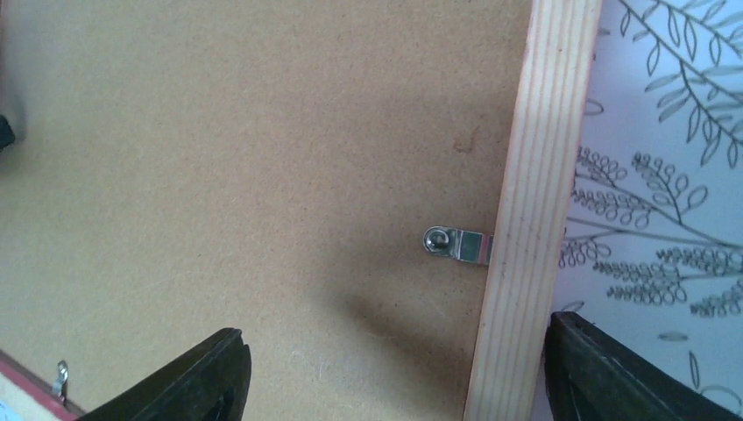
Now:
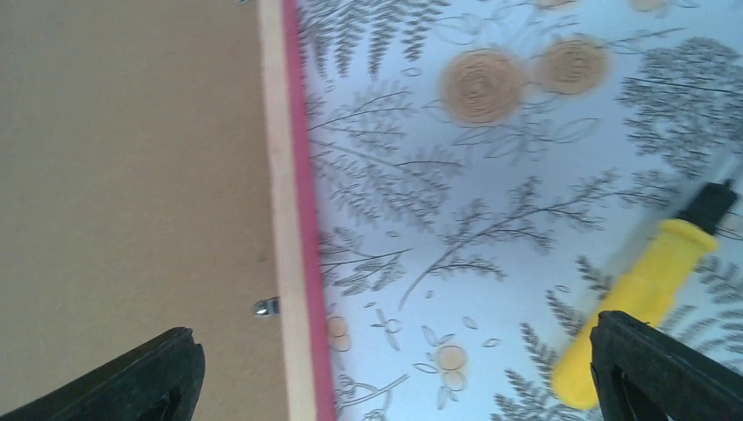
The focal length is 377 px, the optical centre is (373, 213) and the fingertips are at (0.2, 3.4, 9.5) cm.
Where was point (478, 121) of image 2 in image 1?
out of view
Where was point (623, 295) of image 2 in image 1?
out of view
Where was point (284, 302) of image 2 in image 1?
[501, 254]
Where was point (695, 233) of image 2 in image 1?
out of view
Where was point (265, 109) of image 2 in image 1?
out of view
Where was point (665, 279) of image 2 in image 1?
out of view
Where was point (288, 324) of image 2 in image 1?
[501, 297]
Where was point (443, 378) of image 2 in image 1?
out of view
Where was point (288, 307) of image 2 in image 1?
[508, 268]
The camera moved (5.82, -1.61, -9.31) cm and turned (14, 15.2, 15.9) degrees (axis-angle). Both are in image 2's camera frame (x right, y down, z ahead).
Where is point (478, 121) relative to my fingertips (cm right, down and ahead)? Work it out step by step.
In image 1: out of view, so can't triangulate
Estimated depth ≈ 18.1 cm
Right of the camera = (x − centre x) × depth ÷ focal length = (478 − 373) × 18.1 ÷ 377 = 5.0 cm
Down from the camera = (y − centre y) × depth ÷ focal length = (121 − 213) × 18.1 ÷ 377 = -4.4 cm
From the fingertips = (right, down, depth) − fingertips = (5.0, -4.4, 18.1) − (0.2, 3.4, 9.5) = (4.8, -7.8, 8.6) cm
Between the fingers? no
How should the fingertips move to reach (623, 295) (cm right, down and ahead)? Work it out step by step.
In image 1: out of view, so can't triangulate
Estimated depth ≈ 14.4 cm
Right of the camera ≈ 9.7 cm
Down from the camera ≈ 3.1 cm
From the fingertips = (right, down, depth) − fingertips = (9.7, 3.1, 14.4) − (0.2, 3.4, 9.5) = (9.5, -0.3, 4.9) cm
Between the fingers? no
